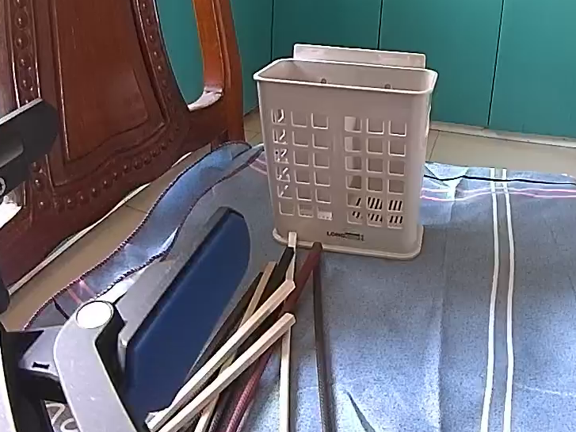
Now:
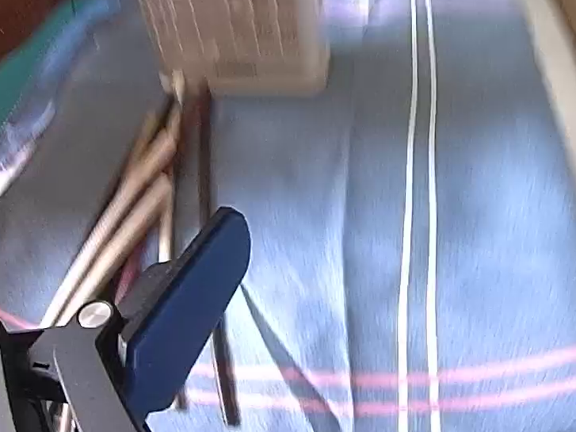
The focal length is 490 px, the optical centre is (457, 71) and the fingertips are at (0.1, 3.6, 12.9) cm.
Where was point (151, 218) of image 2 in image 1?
[271, 345]
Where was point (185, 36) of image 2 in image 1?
[304, 202]
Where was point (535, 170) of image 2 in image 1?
out of view
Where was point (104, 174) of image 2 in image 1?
[227, 306]
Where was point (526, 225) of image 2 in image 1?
out of view
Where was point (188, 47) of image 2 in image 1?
[306, 211]
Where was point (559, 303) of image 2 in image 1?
out of view
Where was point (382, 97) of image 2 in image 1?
[469, 268]
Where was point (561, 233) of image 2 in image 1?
out of view
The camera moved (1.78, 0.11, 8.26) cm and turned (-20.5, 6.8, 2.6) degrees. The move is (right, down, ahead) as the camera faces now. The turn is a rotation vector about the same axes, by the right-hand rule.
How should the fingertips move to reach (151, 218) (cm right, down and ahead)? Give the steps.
In image 1: (271, 345)
Lens distortion: too large to triangulate
Depth by eye ≈ 23.1 cm
Right of the camera ≈ -17.5 cm
Down from the camera ≈ 8.4 cm
From the fingertips = (right, down, depth) - fingertips = (-17.5, 8.4, 23.1) - (0.1, 3.6, 12.9) = (-17.6, 4.8, 10.2) cm
Is that point where the fingertips would close? no
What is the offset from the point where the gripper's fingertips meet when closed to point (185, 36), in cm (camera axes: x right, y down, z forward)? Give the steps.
In image 1: (304, 202)
Lens distortion: too large to triangulate
Depth by eye ≈ 30.3 cm
Right of the camera ≈ -18.9 cm
Down from the camera ≈ -2.5 cm
From the fingertips = (right, down, depth) - fingertips = (-18.9, -2.5, 30.3) - (0.1, 3.6, 12.9) = (-19.0, -6.1, 17.4) cm
Is that point where the fingertips would close? no
